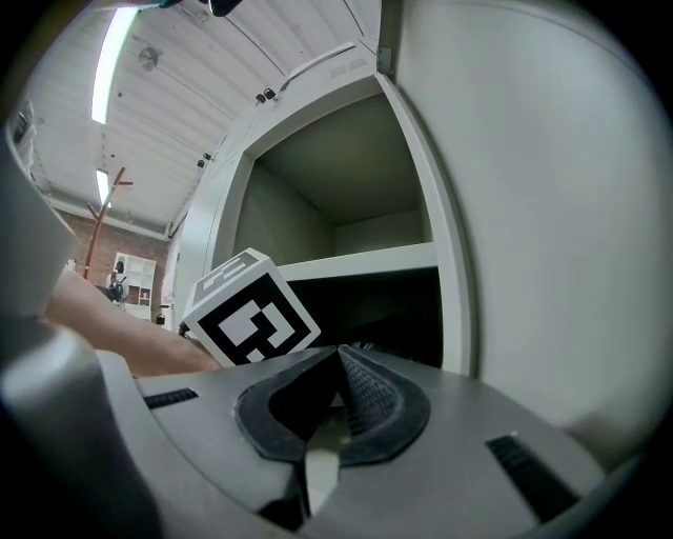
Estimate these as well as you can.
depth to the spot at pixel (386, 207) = 46.3 centimeters
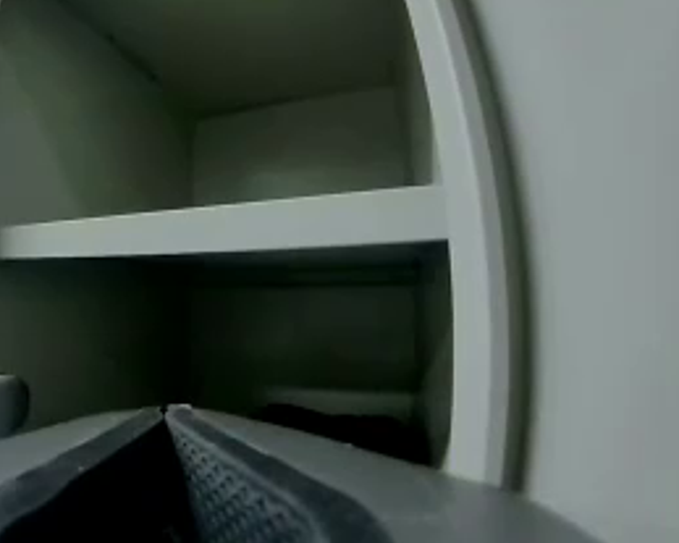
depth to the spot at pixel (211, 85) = 45.1 centimeters
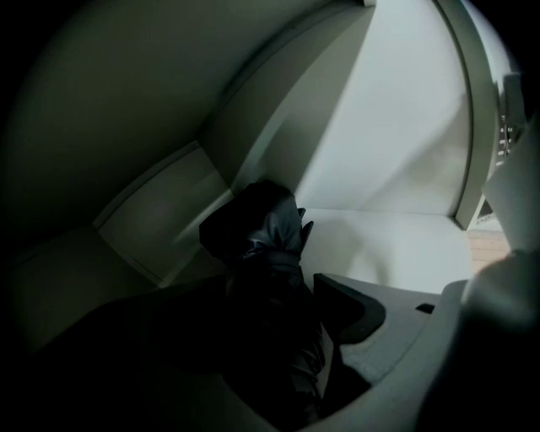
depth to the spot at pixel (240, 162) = 22.0 centimeters
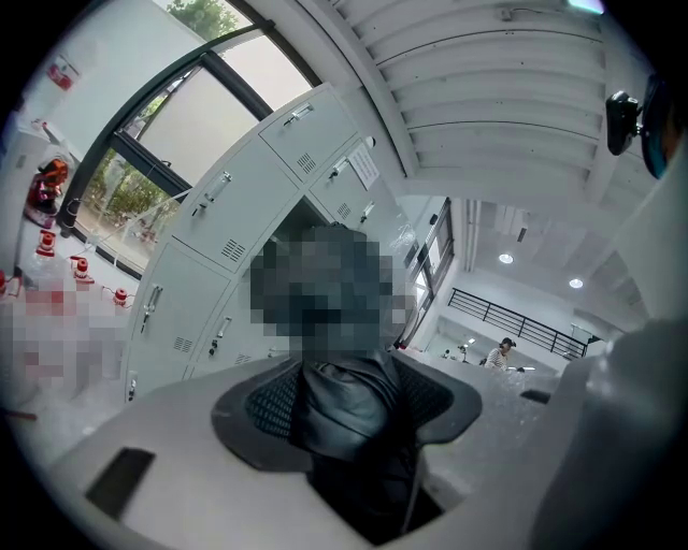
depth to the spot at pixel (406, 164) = 157.8 centimeters
